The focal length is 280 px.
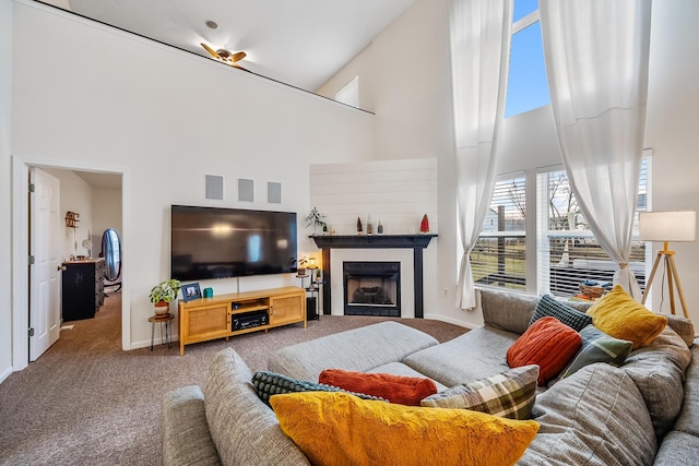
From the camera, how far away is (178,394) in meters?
1.14

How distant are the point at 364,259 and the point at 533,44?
11.2 ft

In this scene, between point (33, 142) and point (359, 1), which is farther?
point (359, 1)

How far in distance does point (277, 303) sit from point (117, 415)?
1884mm

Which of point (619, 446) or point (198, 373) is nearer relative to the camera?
point (619, 446)

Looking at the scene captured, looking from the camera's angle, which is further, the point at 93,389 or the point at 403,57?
the point at 403,57

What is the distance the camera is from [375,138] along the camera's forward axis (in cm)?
533

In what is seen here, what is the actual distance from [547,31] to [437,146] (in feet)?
5.66

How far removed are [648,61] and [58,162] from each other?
541 centimetres

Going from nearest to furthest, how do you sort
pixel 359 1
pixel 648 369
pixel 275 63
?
pixel 648 369 < pixel 359 1 < pixel 275 63

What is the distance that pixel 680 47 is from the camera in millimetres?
2266

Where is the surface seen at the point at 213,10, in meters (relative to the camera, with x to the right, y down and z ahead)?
(-2.01, -3.30, 4.22)

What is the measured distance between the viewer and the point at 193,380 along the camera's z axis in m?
2.46

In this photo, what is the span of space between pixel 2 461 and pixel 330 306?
334 centimetres

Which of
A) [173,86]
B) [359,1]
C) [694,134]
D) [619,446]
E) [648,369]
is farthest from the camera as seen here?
[359,1]

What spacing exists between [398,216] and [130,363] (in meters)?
3.69

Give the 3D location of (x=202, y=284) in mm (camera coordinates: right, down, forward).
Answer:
(-1862, 651, 3609)

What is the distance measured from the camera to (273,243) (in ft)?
13.1

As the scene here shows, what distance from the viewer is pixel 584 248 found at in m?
2.95

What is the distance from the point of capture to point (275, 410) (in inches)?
26.4

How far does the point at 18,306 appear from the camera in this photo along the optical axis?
2664 mm

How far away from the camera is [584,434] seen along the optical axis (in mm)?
770

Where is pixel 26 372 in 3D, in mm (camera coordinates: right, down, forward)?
(-2905, 1258, 2562)
